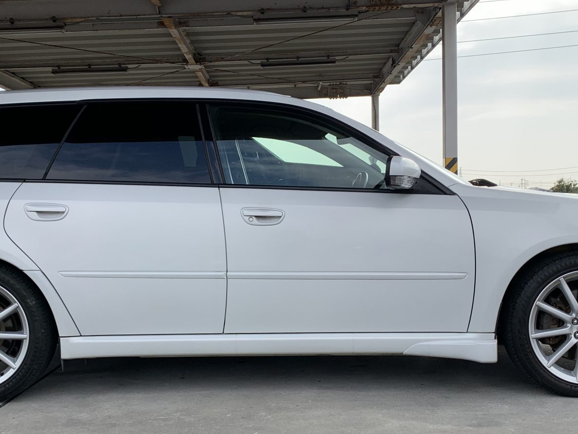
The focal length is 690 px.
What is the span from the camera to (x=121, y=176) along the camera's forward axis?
3691 millimetres

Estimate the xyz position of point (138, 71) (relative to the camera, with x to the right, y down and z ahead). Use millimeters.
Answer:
(-3190, -3070, 14799)

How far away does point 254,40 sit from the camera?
12959 millimetres

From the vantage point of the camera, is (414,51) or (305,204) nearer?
(305,204)

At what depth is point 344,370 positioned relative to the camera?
13.9 feet

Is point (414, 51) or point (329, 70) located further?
point (329, 70)

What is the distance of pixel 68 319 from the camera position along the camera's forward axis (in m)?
3.59

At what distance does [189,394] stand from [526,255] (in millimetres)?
1937

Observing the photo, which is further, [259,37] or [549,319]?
[259,37]

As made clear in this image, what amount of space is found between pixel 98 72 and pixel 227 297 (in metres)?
12.3

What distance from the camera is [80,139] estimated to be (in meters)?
3.77

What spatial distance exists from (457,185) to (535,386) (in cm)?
120

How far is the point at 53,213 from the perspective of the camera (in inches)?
141

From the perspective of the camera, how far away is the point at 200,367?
4.36m

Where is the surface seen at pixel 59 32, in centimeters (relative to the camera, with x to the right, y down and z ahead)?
(-357, -285, 1088)

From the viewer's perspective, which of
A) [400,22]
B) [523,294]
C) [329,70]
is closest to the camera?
[523,294]

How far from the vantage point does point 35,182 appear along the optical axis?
3.67 meters

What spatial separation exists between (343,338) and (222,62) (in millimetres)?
11276

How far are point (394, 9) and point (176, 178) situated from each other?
7586 mm

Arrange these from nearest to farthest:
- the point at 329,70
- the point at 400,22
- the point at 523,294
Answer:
the point at 523,294
the point at 400,22
the point at 329,70

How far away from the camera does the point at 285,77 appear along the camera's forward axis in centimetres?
1618

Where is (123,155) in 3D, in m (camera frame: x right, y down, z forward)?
(-0.89, -0.33, 3.75)

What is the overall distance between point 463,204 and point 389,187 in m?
0.40
